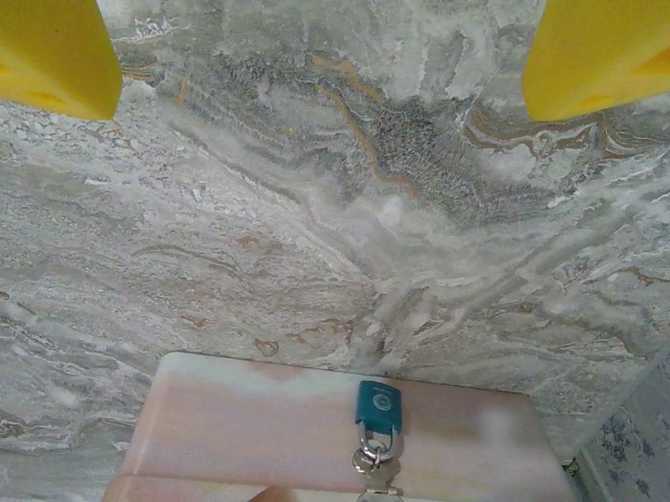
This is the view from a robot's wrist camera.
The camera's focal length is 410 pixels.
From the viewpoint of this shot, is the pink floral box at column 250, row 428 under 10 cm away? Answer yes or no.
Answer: no
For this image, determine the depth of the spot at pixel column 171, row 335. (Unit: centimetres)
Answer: 22.7 cm
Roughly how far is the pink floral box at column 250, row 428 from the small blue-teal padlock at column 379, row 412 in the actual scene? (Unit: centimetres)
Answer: 6.8 cm
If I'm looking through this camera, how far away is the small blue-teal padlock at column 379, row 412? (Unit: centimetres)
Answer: 22.1 cm
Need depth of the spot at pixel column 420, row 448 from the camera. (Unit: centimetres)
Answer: 21.9 cm
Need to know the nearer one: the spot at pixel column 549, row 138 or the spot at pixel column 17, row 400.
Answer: the spot at pixel column 549, row 138
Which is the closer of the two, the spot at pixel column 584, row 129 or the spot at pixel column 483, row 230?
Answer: the spot at pixel column 584, row 129
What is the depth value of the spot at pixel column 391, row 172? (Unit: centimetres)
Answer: 17.0 cm
